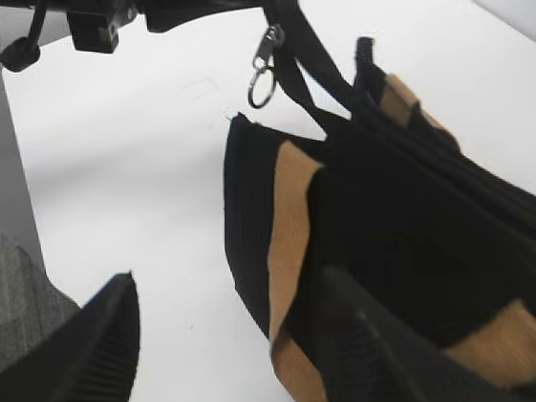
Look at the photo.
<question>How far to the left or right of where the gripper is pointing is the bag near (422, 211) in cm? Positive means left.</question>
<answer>-8.6</answer>
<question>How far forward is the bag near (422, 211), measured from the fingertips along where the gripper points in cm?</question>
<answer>8.5</answer>
